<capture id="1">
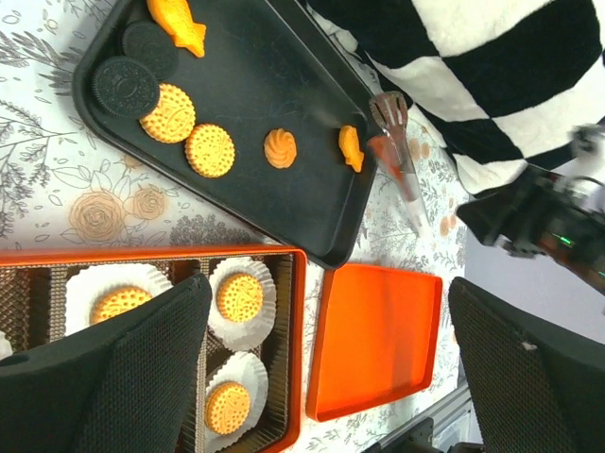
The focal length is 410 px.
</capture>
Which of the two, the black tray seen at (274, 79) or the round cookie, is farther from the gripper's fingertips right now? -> the black tray
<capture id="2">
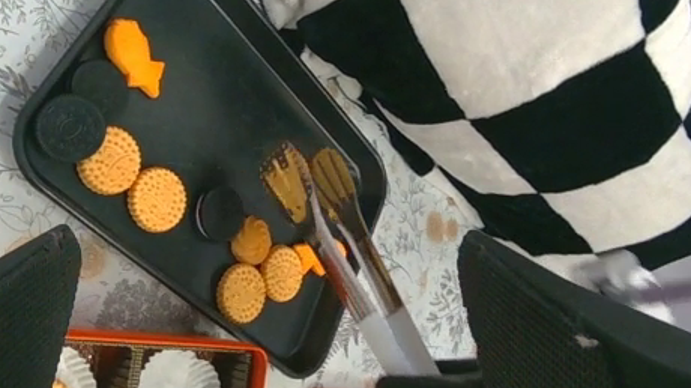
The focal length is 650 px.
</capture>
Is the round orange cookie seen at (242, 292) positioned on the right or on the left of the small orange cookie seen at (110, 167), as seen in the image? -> right
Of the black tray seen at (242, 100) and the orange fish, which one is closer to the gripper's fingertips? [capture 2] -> the orange fish
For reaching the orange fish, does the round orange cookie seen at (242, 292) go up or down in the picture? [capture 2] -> up
